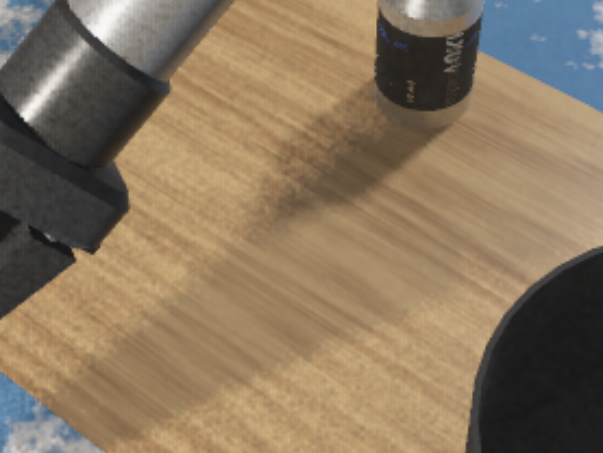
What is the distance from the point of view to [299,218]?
0.737 meters

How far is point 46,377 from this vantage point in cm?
67.4

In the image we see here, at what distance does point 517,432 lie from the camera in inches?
25.66

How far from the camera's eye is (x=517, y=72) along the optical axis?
804 millimetres
